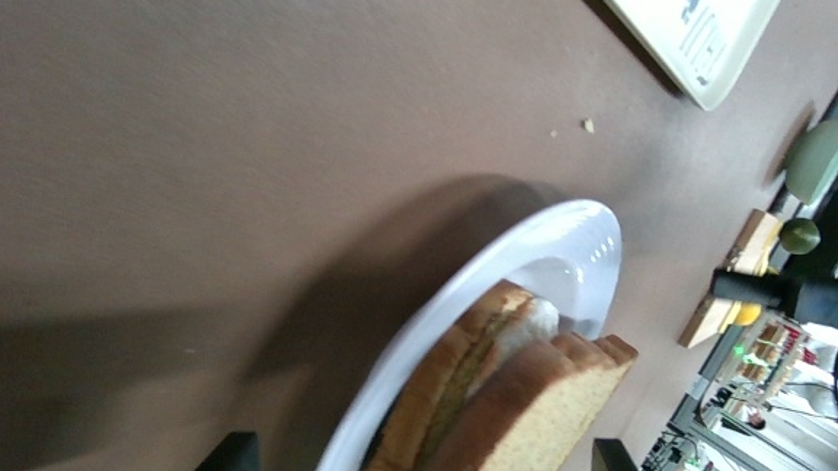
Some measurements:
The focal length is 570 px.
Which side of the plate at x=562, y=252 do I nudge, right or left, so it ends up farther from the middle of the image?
Left

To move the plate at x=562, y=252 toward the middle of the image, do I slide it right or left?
Left

